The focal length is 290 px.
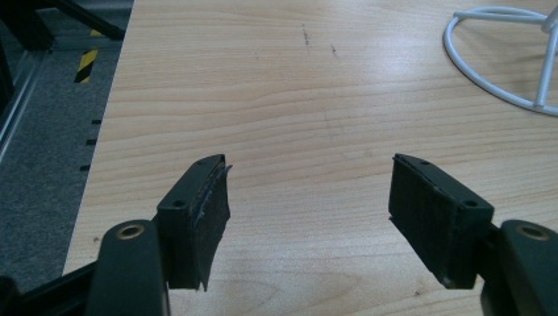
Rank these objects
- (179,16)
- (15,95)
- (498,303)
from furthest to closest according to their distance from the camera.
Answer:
(15,95), (179,16), (498,303)

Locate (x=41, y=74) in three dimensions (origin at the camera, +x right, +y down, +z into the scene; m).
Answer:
(-1.006, -0.355, 1.199)

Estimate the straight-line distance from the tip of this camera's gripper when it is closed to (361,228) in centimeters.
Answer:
6.2

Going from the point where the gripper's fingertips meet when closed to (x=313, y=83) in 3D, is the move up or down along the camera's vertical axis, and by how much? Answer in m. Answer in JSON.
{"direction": "up", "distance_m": 0.063}

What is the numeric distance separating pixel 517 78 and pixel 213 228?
26.6cm

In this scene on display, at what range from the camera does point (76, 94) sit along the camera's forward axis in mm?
1142

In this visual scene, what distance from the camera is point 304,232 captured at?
0.502 feet

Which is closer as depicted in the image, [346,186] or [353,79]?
[346,186]

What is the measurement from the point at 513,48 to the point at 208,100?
0.868 feet

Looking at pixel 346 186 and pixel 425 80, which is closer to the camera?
pixel 346 186

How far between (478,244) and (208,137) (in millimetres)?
152

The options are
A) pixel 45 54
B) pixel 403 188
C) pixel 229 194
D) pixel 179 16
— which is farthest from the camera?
pixel 45 54

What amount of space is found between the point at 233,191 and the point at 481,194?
14.6 centimetres

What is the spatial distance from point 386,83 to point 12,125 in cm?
136.1

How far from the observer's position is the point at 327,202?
0.534ft

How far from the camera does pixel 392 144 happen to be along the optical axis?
0.19 m

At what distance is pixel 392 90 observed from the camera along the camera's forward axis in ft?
0.70

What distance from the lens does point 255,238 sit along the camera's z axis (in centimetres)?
15.0

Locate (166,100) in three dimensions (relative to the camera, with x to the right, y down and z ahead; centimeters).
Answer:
(-7.9, -4.0, 20.0)

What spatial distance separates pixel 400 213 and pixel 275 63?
0.529 ft

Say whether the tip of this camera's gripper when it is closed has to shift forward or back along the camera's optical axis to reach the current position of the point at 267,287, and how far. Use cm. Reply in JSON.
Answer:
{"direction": "forward", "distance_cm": 2.4}

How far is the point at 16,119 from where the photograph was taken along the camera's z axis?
107.0cm

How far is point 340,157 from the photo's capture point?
179 mm

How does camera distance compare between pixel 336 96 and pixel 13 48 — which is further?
pixel 13 48

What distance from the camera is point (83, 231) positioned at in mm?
149

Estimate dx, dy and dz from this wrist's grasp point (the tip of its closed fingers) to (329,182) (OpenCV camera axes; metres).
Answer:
(0.020, 0.007, 0.056)

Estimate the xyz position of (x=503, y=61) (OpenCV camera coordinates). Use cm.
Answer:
(18.7, -8.1, 23.6)
